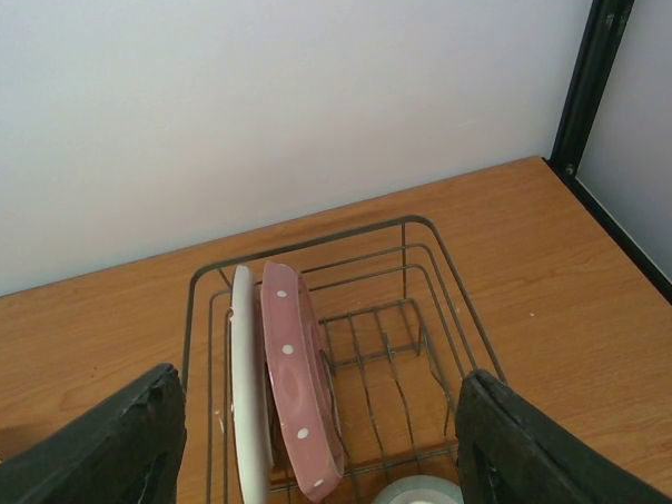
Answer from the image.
lateral correction for the rack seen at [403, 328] = 9.3cm to the right.
end effector to the rack axial = 31.7cm.
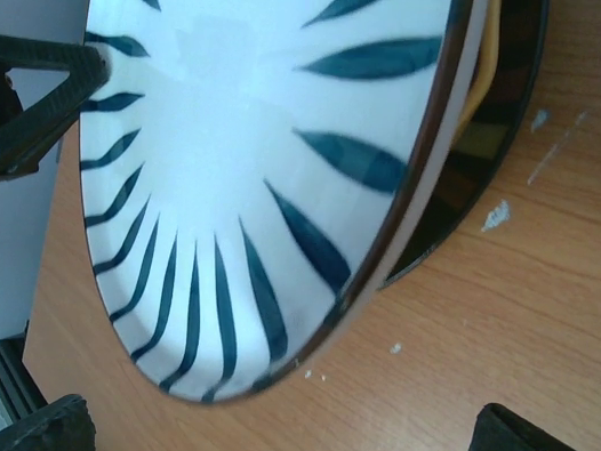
lateral correction for the striped plate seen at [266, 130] = 0.6cm to the left.
end effector to the striped plate axial = 6.8cm.
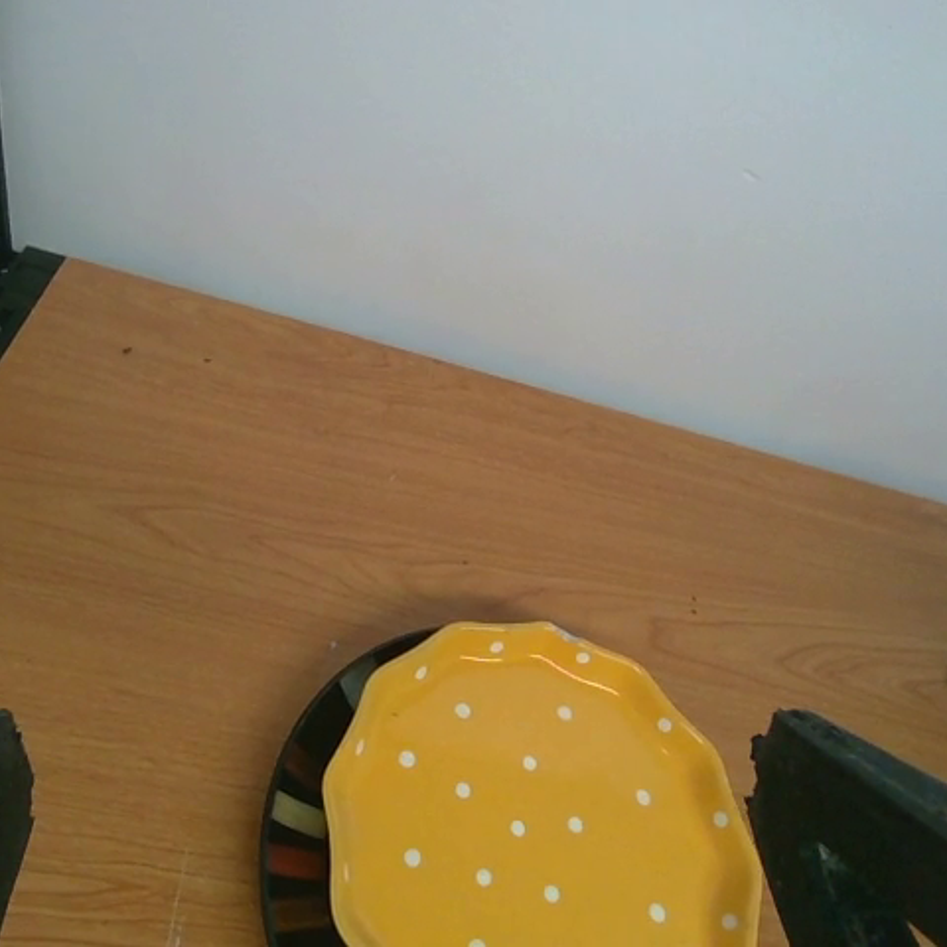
lateral correction for the wavy-rimmed orange plate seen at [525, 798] = 6.2cm to the right.
end effector to the wavy-rimmed orange plate axial = 18.5cm.
